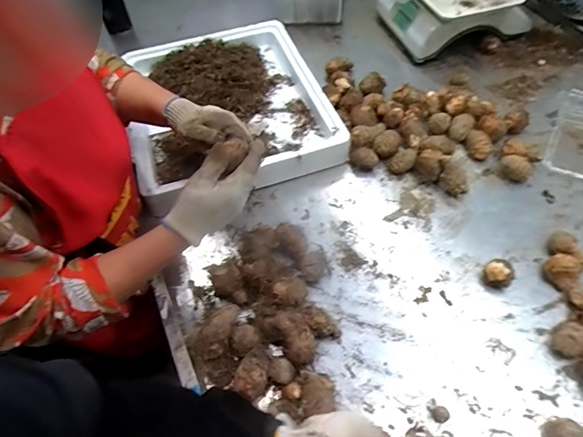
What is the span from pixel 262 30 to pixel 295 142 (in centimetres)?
37.4

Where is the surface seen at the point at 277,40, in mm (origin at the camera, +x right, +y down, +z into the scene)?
(-34, -424, 942)

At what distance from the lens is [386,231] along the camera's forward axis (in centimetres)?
67.4

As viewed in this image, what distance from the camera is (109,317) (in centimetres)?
50.2

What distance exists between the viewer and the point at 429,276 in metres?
0.62

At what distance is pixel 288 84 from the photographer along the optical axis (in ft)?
2.88

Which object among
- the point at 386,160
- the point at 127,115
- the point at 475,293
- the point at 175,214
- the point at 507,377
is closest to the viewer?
the point at 175,214

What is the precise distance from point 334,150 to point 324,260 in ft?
0.71

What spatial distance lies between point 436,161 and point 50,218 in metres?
0.59

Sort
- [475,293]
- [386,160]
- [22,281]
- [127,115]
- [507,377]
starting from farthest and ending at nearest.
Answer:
[386,160], [127,115], [475,293], [507,377], [22,281]

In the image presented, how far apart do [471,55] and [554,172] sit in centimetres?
36.2

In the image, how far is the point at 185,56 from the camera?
2.845 feet

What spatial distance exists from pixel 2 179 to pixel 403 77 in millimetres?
808

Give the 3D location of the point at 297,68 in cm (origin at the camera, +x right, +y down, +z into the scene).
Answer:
(1.3, -32.6, 85.8)

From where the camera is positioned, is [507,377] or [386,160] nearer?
[507,377]

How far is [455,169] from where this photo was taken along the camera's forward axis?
675mm

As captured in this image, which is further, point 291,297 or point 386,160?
point 386,160

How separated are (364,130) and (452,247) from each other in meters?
0.27

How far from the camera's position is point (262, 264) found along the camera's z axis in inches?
23.53

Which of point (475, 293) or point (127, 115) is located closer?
point (475, 293)

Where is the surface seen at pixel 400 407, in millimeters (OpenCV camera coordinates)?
(145, 251, 524)

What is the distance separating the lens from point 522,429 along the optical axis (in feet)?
1.65

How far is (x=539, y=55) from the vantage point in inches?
34.75
